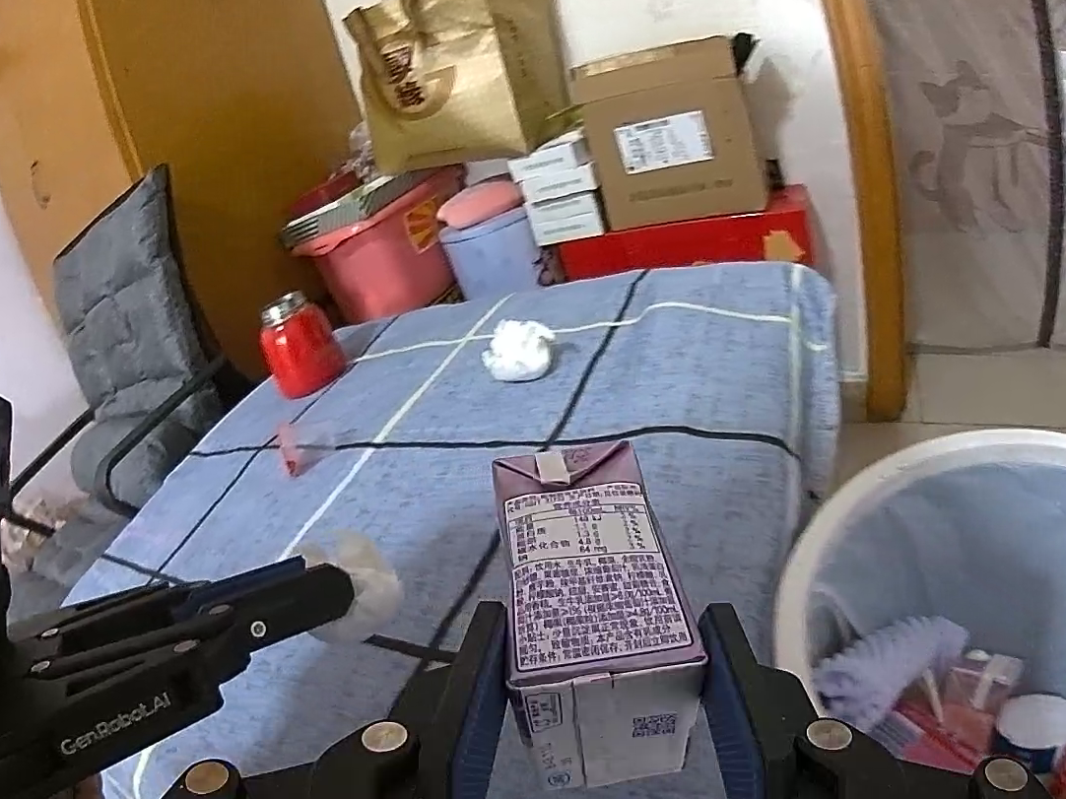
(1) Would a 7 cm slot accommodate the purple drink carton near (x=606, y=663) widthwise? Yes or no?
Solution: yes
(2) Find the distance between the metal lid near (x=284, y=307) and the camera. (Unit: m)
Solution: around 0.569 m
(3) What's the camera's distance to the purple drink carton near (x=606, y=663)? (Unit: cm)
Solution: around 10.4 cm
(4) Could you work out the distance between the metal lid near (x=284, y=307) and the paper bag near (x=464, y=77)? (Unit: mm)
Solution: around 465 mm
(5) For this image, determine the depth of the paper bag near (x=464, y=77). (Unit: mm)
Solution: around 745 mm
